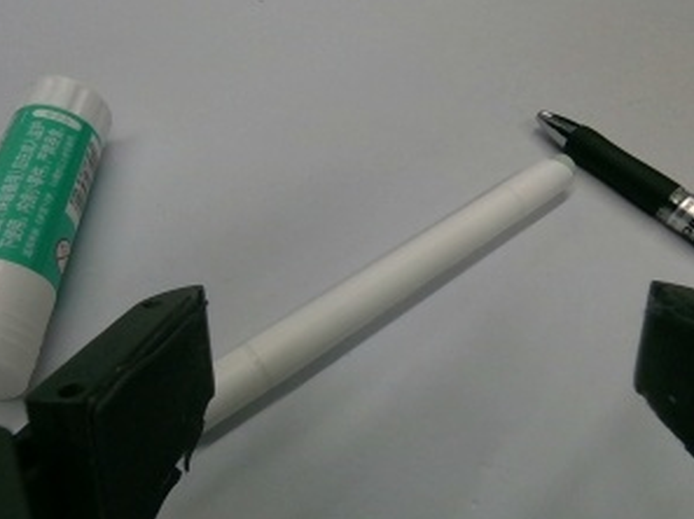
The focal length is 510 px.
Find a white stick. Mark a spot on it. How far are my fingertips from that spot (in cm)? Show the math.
Where the fingertips would meet: at (413, 312), depth ≈ 11.4 cm
White stick: at (330, 319), depth ≈ 13.0 cm
Forward = object depth - fingertip depth = 13.0 - 11.4 = 1.6 cm
Right of the fingertips ≈ -2.0 cm
Down from the fingertips ≈ 0.3 cm
Total distance = √(forward² + right² + down²) = √(1.6² + (-2.0)² + 0.3²) = 2.6 cm
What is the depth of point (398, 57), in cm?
21.2
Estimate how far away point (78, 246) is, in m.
0.151
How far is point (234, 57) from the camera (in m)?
0.209
